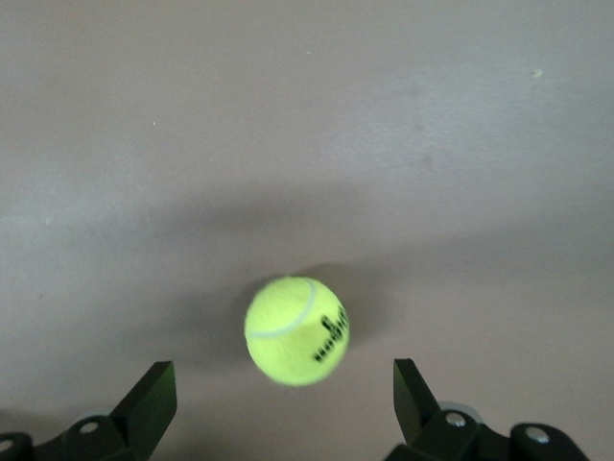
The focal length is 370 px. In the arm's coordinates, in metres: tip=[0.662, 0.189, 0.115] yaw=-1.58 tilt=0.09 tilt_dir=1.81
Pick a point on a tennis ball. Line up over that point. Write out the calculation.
Tennis ball: at (297, 327)
Going straight down, the gripper lands at: (297, 322)
Error right in the picture ~ 0.000 m
Error up in the picture ~ -0.003 m
Picture right, in the arm's axes = (cos(yaw), sin(yaw)) = (cos(-1.58), sin(-1.58)) = (-0.009, -1.000)
Picture up, in the arm's axes = (-sin(yaw), cos(yaw)) = (1.000, -0.009)
Move = error right * picture right + error up * picture up = 0.000 * (-0.009, -1.000) + (-0.003) * (1.000, -0.009) = (-0.003, 0.000) m
New position = tip + move = (0.662, 0.189) + (-0.003, 0.000) = (0.659, 0.189) m
Length of the move = sqrt((-0.003)**2 + 0.000**2) = 0.003 m
Already lined up (within 0.02 m)? 0.003 < 0.02, so yes
